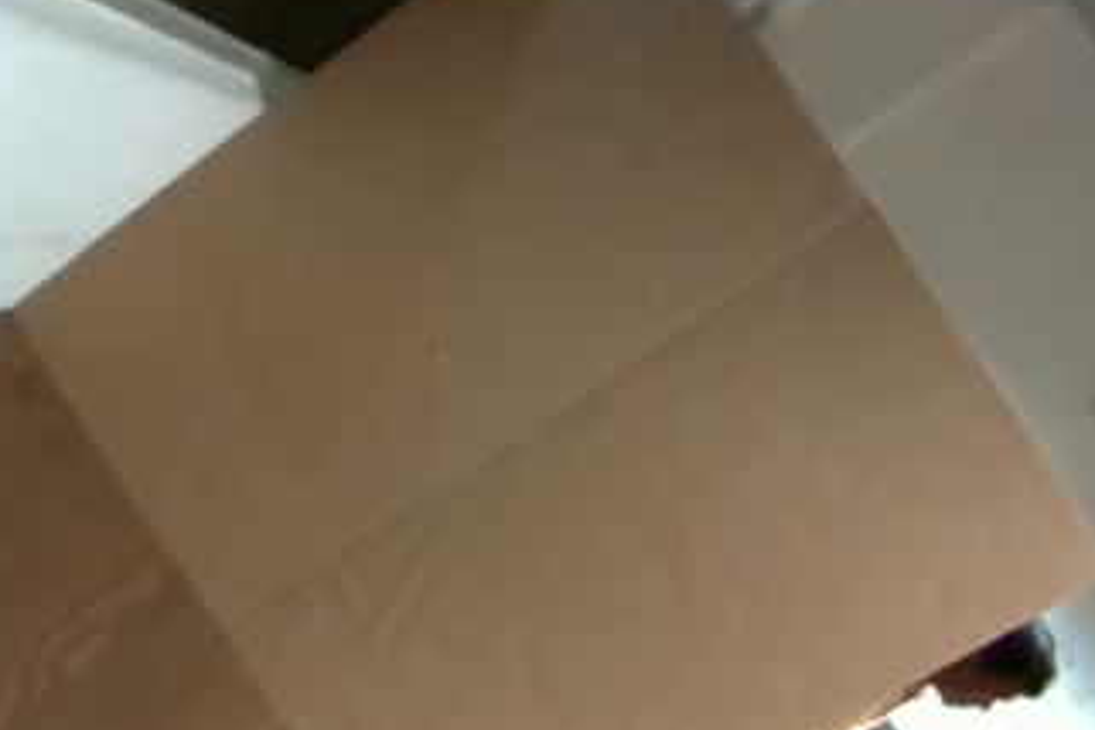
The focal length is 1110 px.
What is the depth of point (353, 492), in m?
1.15
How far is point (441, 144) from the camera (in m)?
1.08
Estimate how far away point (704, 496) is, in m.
1.08
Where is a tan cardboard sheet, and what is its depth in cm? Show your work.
Position in the image: (588, 482)
Endpoints: (236, 637), (865, 209)
Size in pixels = sqrt((865 - 236)**2 + (637 - 209)**2) = 761 px
Real size ~ 76.1 cm
Distance = focal length * real size / size in pixels = 1110 * 76.1 / 761 = 111.0 cm
